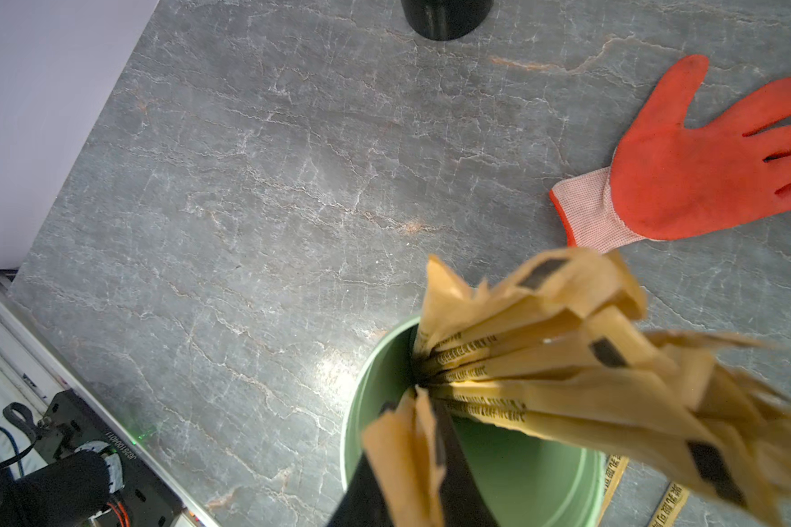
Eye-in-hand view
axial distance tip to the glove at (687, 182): 17.5 cm
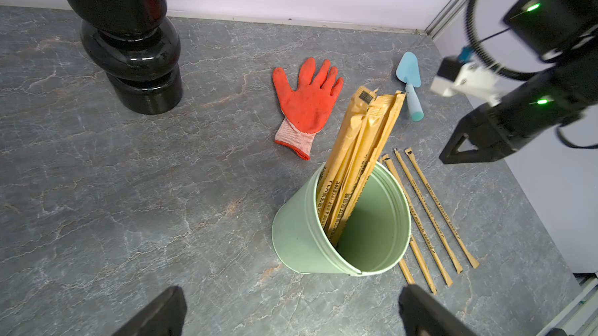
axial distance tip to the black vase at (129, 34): 20.6 cm
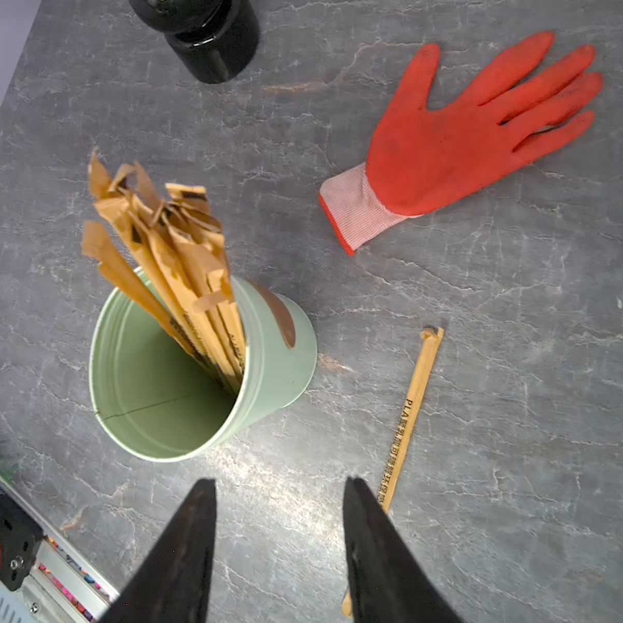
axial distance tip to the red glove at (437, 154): 25.5 cm
